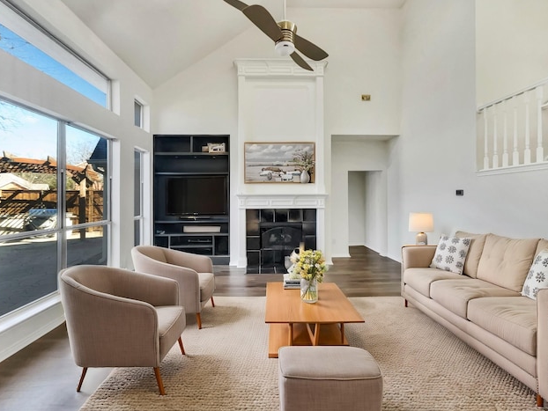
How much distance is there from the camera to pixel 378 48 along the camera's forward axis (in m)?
6.26

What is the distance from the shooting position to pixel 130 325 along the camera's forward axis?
195cm

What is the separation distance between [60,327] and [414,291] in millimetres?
3876

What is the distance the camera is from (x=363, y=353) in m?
1.78

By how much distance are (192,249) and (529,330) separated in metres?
5.39

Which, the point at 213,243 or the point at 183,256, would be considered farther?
the point at 213,243

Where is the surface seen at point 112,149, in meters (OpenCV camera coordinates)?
(-2.46, -0.86, 4.50)

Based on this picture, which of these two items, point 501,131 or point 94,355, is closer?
point 94,355

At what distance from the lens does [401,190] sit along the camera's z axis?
6.22 meters

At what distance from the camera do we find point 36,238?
300 centimetres

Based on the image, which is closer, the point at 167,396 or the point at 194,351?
the point at 167,396

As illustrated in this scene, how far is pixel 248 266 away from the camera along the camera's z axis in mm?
5940

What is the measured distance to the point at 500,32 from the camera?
161 inches

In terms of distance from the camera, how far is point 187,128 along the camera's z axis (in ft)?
20.0

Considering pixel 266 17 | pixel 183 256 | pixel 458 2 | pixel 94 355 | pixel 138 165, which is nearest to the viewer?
pixel 94 355

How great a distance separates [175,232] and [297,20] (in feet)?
16.7

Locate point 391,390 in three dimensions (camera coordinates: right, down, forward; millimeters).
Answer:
(804, 1266, 2048)

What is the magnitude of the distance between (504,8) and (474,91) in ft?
4.07

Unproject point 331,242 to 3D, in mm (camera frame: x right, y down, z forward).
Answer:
(1329, 854, 6884)

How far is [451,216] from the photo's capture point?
4546mm

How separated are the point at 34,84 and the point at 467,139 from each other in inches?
203

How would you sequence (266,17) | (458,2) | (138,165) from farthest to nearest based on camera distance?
1. (138,165)
2. (458,2)
3. (266,17)

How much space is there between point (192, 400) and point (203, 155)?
4.86 metres
